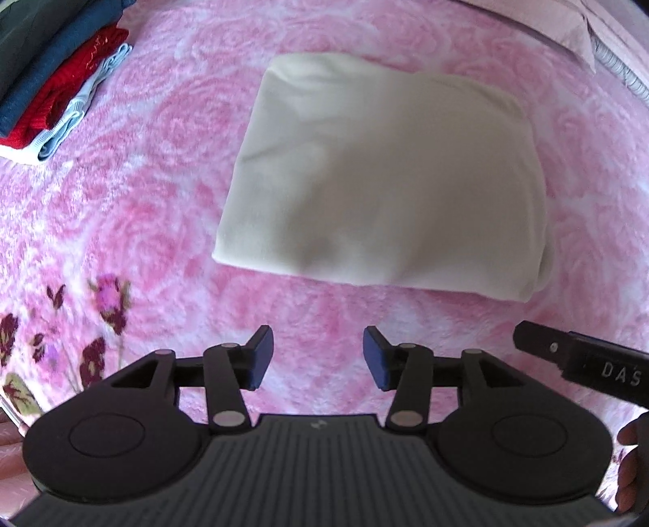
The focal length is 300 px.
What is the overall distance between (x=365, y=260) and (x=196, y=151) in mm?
178

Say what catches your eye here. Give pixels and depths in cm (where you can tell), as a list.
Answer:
- pink rose-patterned blanket [162,122]: 24.8 cm
- cream garment [385,183]

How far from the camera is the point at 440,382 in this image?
0.094 m

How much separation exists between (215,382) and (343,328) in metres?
0.133

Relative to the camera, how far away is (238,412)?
0.210ft

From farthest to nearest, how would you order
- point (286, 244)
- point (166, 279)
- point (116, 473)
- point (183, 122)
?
point (183, 122), point (166, 279), point (286, 244), point (116, 473)

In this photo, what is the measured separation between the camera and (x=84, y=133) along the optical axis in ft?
0.814

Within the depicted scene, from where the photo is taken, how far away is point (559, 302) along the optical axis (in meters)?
0.200

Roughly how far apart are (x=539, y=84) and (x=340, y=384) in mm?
437

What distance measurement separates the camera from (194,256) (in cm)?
21.4

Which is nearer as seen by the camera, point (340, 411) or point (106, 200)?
point (340, 411)

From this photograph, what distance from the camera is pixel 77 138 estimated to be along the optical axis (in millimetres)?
247

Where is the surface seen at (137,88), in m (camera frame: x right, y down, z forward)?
(-0.213, -0.208, 0.262)

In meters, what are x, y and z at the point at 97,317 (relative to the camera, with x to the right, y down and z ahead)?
(-0.184, 0.042, 0.201)

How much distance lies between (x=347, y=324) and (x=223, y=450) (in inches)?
6.17

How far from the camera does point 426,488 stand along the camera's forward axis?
41 millimetres

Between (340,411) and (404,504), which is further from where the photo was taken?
(340,411)

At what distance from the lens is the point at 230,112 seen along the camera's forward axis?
0.249 meters
